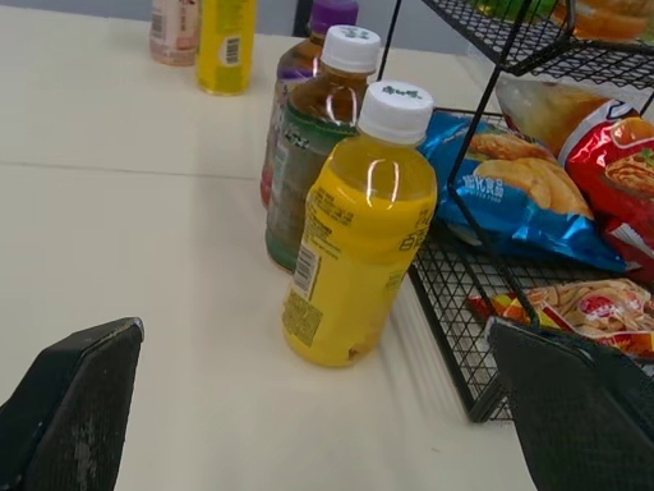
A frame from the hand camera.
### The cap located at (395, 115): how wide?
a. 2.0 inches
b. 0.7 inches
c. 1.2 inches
c

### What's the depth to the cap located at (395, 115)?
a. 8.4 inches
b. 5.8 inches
a

